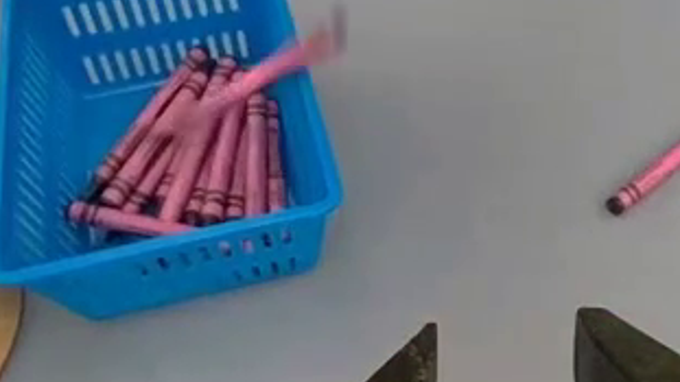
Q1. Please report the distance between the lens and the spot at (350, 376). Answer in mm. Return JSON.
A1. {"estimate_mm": 258}

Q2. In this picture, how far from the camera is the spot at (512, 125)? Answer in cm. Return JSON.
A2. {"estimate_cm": 32.8}

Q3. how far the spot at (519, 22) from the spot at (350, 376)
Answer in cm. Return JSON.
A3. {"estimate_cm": 21.5}

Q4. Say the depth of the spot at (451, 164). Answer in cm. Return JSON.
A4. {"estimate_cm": 31.6}

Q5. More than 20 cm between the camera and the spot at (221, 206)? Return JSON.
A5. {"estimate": true}

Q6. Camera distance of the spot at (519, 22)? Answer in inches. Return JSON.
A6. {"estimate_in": 14.6}

